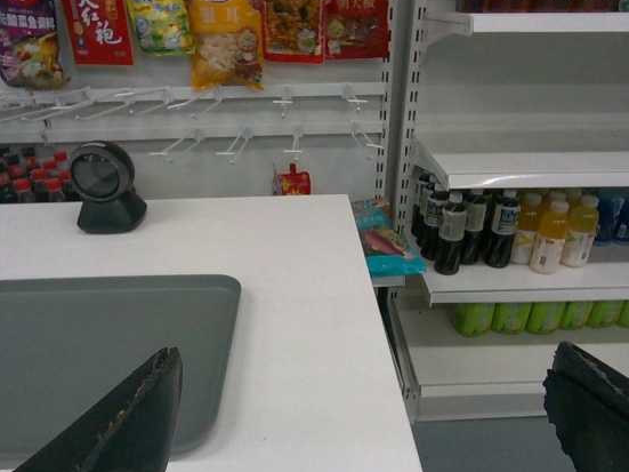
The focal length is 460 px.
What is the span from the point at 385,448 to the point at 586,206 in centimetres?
96.4

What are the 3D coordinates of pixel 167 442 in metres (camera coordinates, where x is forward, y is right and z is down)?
(0.093, -0.031, 0.043)

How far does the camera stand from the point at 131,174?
69.6cm

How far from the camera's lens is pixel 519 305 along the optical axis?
4.037ft

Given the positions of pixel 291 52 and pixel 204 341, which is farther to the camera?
pixel 291 52

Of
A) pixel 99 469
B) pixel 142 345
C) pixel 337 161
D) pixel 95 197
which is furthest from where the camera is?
pixel 337 161

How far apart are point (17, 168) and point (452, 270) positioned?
1088 millimetres

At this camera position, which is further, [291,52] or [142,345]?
[291,52]

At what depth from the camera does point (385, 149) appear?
1247 mm

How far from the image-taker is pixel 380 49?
108.1 centimetres

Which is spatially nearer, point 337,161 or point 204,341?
point 204,341

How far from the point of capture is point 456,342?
1.27 meters

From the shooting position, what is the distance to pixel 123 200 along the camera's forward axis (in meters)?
0.70

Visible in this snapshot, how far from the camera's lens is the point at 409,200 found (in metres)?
1.30

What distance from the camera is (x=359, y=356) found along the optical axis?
45.6 cm

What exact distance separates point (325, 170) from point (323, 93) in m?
0.21

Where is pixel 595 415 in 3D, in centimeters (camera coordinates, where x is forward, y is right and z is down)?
(8.2, 5.2, 3.3)

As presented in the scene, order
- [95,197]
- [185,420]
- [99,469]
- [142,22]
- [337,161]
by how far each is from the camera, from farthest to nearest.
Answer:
[337,161], [142,22], [95,197], [185,420], [99,469]

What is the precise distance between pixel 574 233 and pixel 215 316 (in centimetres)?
95.2

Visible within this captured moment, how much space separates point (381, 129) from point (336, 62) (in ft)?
0.69

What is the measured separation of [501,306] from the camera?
1.24m

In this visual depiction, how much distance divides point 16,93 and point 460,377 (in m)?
1.30

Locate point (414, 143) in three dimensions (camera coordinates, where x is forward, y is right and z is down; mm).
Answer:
(1202, 263, -241)
